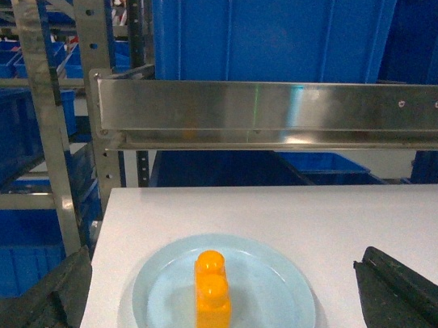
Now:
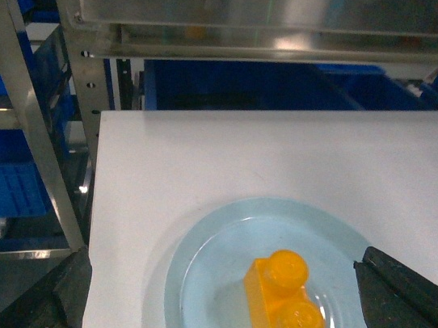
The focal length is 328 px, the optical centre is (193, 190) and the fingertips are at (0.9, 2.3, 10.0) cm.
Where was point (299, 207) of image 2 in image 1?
[239, 240]
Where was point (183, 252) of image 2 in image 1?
[151, 266]
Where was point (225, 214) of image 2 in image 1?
[186, 244]
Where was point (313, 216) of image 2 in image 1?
[250, 246]
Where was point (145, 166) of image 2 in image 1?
[136, 221]
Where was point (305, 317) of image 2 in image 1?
[218, 283]
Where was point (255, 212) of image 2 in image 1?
[208, 244]
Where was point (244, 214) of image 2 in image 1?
[200, 245]
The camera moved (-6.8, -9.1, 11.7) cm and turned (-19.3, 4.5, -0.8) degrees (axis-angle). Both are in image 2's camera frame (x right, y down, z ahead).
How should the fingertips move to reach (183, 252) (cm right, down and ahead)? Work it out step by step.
Match in image 1: (151, 266)
Lens distortion: small
Without the rotation = (151, 266) rotated by (19.3, -4.5, 0.8) degrees = (125, 153)
Shift in y = 153 - 252 = -99 px
Pixels from centre = 153 - 190 = -37 px
Depth = (focal length · move down - pixels from centre · move ahead) / shift = (328 · (-9.1) - (-37) · 11.7) / (-99) = (-2984.8 - (-432.9)) / (-99) = -2551.9 / (-99) = 25.8 cm
Right of the camera = (x - centre x) · depth / focal length = (183 - 193) · 25.8 / 328 = -0.8 cm
Down from the camera = (y - centre y) · depth / focal length = (252 - 190) · 25.8 / 328 = 4.9 cm
From the fingertips = (right, down, depth) - fingertips = (-0.8, 4.9, 25.8) - (0.9, 2.3, 10.0) = (-1.7, 2.6, 15.8) cm
Would closing now pinch that exact spot? no
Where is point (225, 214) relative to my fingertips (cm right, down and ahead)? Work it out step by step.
Match in image 1: (186, 244)
Lens distortion: small
Without the rotation = (186, 244) rotated by (19.3, -4.5, 0.8) degrees = (160, 132)
Shift in y = 132 - 214 = -82 px
Pixels from centre = 132 - 190 = -58 px
Depth = (focal length · move down - pixels from centre · move ahead) / shift = (328 · (-9.1) - (-58) · 11.7) / (-82) = (-2984.8 - (-678.6)) / (-82) = -2306.2 / (-82) = 28.1 cm
Right of the camera = (x - centre x) · depth / focal length = (225 - 193) · 28.1 / 328 = 2.7 cm
Down from the camera = (y - centre y) · depth / focal length = (214 - 190) · 28.1 / 328 = 2.1 cm
From the fingertips = (right, down, depth) - fingertips = (2.7, 2.1, 28.1) - (0.9, 2.3, 10.0) = (1.8, -0.2, 18.1) cm
Would closing now pinch that exact spot? no
